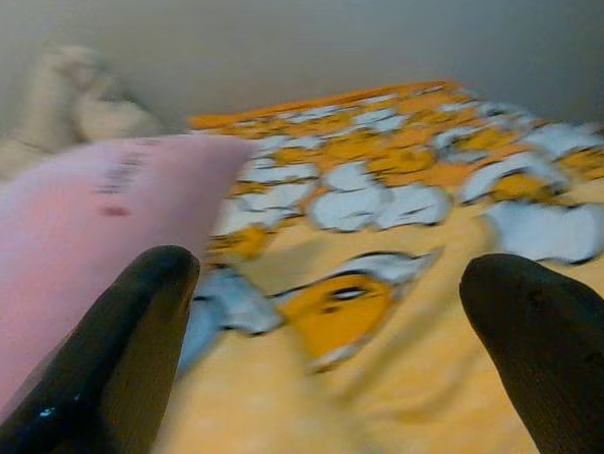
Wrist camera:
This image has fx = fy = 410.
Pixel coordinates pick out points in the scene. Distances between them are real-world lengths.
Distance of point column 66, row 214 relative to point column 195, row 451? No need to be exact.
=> Somewhere around 158mm.
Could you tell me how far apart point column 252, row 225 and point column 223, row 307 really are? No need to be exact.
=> Somewhere around 280mm.
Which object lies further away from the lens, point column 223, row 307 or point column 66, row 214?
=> point column 223, row 307
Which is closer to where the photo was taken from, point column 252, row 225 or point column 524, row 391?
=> Point column 524, row 391, I think.
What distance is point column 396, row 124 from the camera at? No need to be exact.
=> Close to 907mm.
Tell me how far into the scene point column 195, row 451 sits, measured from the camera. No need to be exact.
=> Estimated at 205mm.
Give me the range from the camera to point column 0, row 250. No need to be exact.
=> Its depth is about 227mm.
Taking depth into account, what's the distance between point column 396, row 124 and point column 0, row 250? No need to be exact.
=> roughly 811mm
